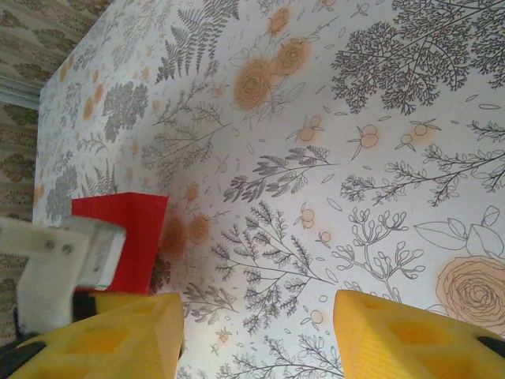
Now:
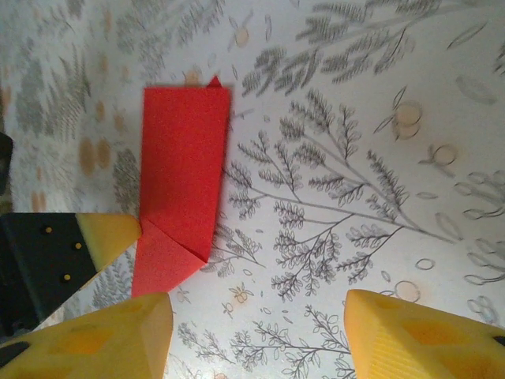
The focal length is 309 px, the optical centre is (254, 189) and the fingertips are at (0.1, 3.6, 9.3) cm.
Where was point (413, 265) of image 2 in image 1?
[317, 300]
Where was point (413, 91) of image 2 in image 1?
[309, 203]
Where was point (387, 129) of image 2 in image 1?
[299, 223]
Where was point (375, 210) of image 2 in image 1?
[297, 269]
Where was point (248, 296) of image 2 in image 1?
[229, 336]
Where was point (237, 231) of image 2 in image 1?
[221, 289]
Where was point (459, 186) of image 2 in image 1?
[333, 253]
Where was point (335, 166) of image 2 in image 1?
[276, 244]
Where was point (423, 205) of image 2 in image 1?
[319, 264]
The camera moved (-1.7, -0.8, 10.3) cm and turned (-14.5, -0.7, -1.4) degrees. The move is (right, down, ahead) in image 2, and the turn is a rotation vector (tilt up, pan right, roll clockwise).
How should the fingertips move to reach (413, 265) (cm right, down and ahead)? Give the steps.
Same point in image 1: (317, 300)
Lens distortion: small
With the camera's turn undone = (317, 300) rotated by (14.5, 0.7, 1.4) degrees = (316, 219)
Shift in x = 316 - 413 = -97 px
Pixels from centre = 316 - 254 = 62 px
Depth = (focal length * move right - pixels from centre * move ahead) / shift = (309 * (-1.7) - 62 * 10.3) / (-97) = (-525.3 - 638.6) / (-97) = -1163.9 / (-97) = 12.0 cm
Right of the camera = (x - centre x) * depth / focal length = (413 - 254) * 12.0 / 309 = 6.2 cm
Down from the camera = (y - centre y) * depth / focal length = (265 - 189) * 12.0 / 309 = 3.0 cm
Offset = (right, down, depth) - fingertips = (6.2, 3.0, 12.0) - (0.1, 3.6, 9.3) = (6.1, -0.6, 2.7) cm
Is that point where the fingertips would close? no
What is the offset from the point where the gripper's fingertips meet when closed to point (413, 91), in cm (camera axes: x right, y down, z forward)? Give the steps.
Same point in image 1: (309, 203)
Lens distortion: small
With the camera's turn undone = (309, 203) rotated by (14.5, 0.7, 1.4) degrees = (315, 125)
Shift in x = 315 - 413 = -98 px
Pixels from centre = 315 - 254 = 61 px
Depth = (focal length * move right - pixels from centre * move ahead) / shift = (309 * (-1.7) - 61 * 10.3) / (-98) = (-525.3 - 628.3) / (-98) = -1153.6 / (-98) = 11.8 cm
Right of the camera = (x - centre x) * depth / focal length = (413 - 254) * 11.8 / 309 = 6.1 cm
Down from the camera = (y - centre y) * depth / focal length = (91 - 189) * 11.8 / 309 = -3.7 cm
Offset = (right, down, depth) - fingertips = (6.1, -3.7, 11.8) - (0.1, 3.6, 9.3) = (6.0, -7.3, 2.5) cm
Is that point where the fingertips would close? no
